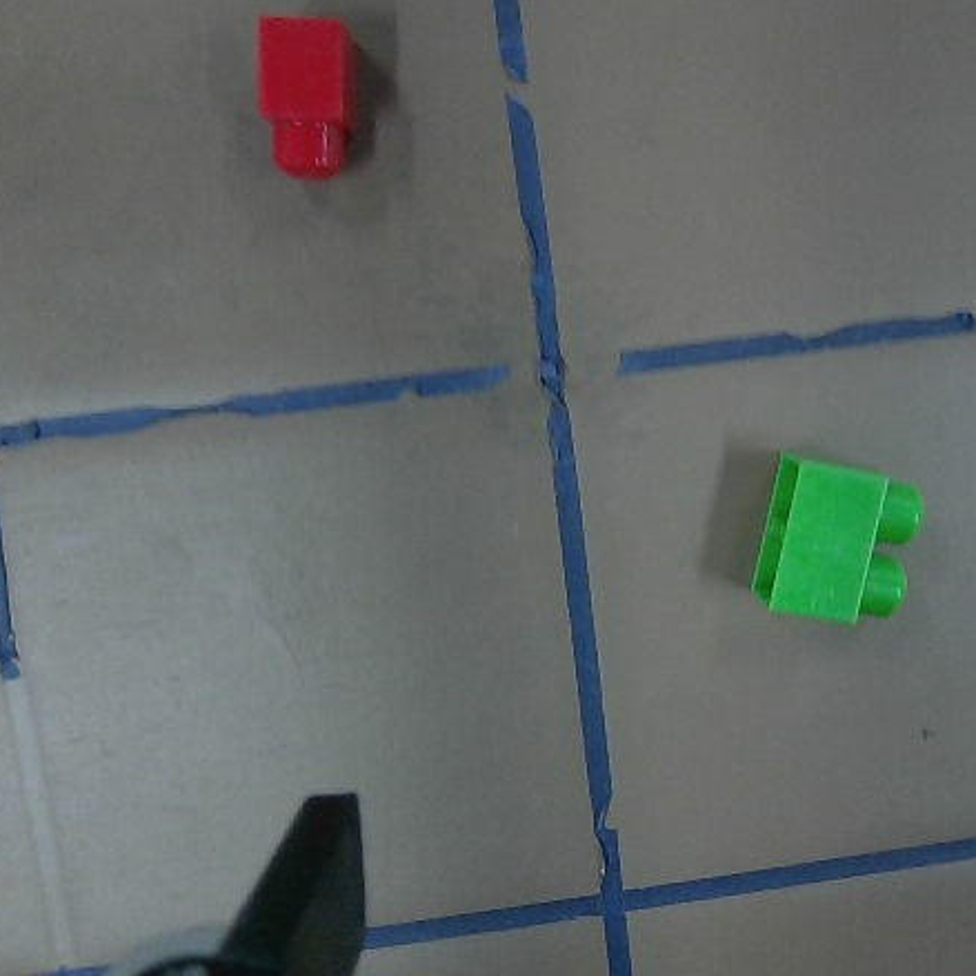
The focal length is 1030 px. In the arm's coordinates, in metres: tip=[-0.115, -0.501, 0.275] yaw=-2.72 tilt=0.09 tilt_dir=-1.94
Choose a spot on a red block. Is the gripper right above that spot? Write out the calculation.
Red block: at (305, 54)
Spot straight below the gripper: (583, 546)
Error right in the picture ≈ -0.100 m
Error up in the picture ≈ 0.194 m
Picture right, in the arm's axes = (cos(yaw), sin(yaw)) = (cos(-2.72), sin(-2.72)) = (-0.912, -0.409)
Picture up, in the arm's axes = (-sin(yaw), cos(yaw)) = (0.409, -0.912)
Move = error right × picture right + error up × picture up = -0.100 × (-0.912, -0.409) + 0.194 × (0.409, -0.912) = (0.171, -0.136) m
Target = tip + move = (-0.115, -0.501) + (0.171, -0.136) = (0.056, -0.637) m
Length of the move = √(0.171² + (-0.136)²) = 0.218 m
Lined up (within 0.02 m)? 0.218 ≥ 0.02, so no
